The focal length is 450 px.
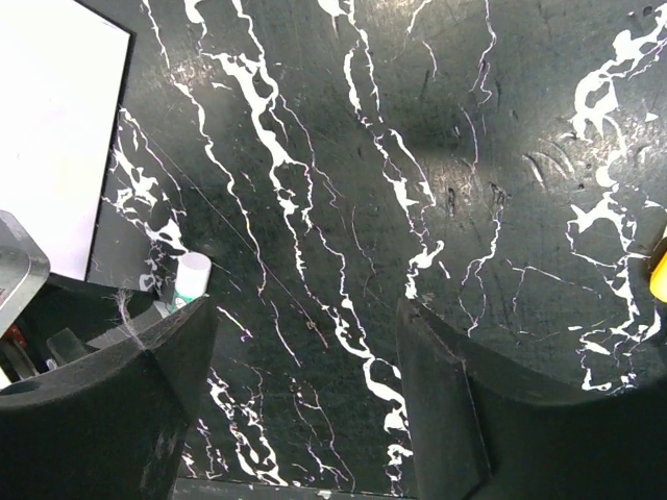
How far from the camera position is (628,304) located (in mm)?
225

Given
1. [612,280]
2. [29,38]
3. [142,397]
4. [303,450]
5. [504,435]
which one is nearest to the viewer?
[504,435]

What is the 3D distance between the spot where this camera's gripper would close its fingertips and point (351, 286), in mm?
123

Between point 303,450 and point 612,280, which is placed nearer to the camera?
point 612,280

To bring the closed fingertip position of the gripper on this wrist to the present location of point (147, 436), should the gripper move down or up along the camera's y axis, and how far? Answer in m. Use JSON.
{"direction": "down", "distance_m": 0.018}

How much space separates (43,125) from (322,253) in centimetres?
19.5

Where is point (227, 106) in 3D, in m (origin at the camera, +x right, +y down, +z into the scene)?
(-0.057, -0.077, 0.241)

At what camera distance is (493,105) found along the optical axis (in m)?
0.203

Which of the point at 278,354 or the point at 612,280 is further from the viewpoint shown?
the point at 278,354

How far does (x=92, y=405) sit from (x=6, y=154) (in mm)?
310

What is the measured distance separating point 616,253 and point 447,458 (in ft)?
0.573

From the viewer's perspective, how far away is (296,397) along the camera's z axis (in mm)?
329

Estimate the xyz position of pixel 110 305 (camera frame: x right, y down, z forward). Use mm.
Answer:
(-137, 34, 274)

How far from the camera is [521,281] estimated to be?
23.7 centimetres

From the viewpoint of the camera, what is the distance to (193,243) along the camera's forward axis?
11.45 inches

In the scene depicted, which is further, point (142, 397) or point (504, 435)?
point (142, 397)

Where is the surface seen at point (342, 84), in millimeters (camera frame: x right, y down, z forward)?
(4, -80, 218)

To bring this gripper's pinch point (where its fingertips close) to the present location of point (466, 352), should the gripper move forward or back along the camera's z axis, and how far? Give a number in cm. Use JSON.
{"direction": "back", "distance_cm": 5.5}

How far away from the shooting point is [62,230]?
0.319 m

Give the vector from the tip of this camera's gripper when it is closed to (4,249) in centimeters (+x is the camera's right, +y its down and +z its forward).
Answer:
(-10.5, -1.9, 0.6)

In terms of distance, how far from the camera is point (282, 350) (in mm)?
311

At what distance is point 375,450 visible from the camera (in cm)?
33.0

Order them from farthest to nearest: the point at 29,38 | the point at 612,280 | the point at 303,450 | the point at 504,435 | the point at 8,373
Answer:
the point at 303,450, the point at 29,38, the point at 612,280, the point at 8,373, the point at 504,435

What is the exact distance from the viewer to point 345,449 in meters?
0.339

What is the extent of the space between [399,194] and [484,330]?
93mm

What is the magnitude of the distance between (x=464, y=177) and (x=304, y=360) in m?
0.165

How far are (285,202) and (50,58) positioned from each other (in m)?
0.160
